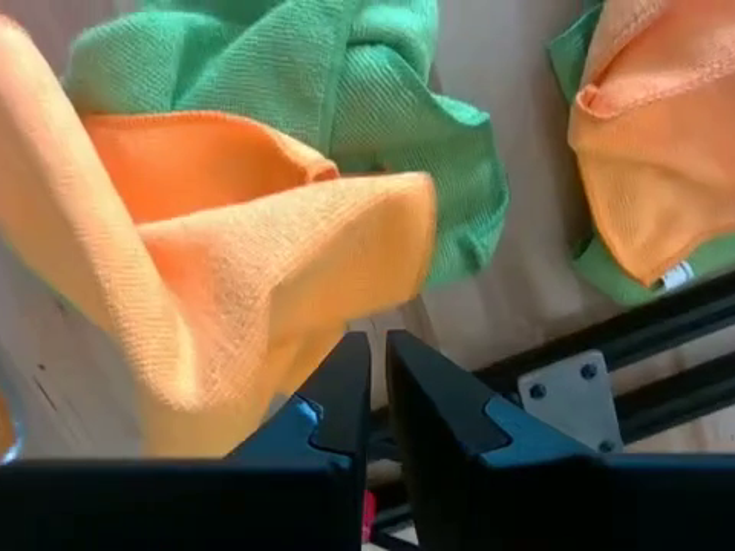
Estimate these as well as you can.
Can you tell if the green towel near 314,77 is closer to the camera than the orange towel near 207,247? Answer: No
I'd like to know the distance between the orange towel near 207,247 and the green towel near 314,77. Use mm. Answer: ~83 millimeters
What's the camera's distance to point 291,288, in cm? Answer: ~16.4 centimeters
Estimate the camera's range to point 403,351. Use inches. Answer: ~3.7 inches
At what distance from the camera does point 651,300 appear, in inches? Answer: ~11.8 inches
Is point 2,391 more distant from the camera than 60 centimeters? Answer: No
